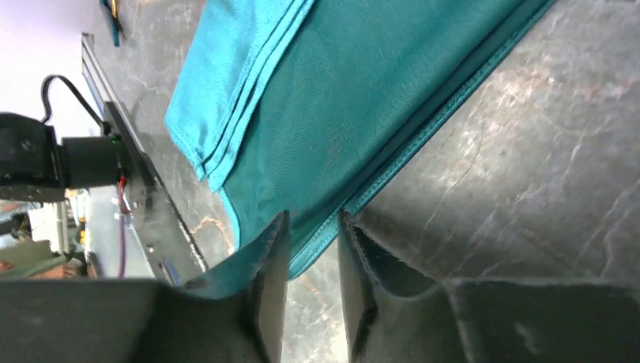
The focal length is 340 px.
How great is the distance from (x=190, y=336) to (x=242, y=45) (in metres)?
0.183

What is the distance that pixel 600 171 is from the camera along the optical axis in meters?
0.088

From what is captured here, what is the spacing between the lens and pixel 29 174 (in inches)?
13.16

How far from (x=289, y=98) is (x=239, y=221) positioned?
0.322ft

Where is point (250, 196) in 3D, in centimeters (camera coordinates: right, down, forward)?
(-4.3, 0.9, 21.4)

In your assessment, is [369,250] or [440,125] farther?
[440,125]

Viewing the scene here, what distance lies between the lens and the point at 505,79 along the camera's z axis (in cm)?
10.2

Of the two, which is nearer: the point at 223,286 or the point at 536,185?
the point at 223,286

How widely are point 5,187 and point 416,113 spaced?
395mm

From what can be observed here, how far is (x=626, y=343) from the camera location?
31 mm

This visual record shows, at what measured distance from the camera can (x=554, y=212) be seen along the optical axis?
0.097m

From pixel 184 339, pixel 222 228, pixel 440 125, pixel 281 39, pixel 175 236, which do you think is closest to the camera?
pixel 184 339

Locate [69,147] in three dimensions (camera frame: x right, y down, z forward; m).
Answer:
(-0.279, -0.038, 0.376)

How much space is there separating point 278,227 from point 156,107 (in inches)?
11.10

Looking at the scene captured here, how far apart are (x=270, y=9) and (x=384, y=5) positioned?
0.229 ft

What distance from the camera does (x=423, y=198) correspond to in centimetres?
12.8

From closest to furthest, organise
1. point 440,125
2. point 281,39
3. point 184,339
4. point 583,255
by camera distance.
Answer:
point 184,339 < point 583,255 < point 440,125 < point 281,39

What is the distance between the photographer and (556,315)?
32 millimetres

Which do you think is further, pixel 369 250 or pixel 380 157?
pixel 380 157

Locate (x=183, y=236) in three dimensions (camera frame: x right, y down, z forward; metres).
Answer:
(-0.127, 0.051, 0.318)

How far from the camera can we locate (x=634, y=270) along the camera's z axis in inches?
3.38

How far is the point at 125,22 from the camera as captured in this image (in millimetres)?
388

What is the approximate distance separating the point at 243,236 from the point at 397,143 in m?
0.135
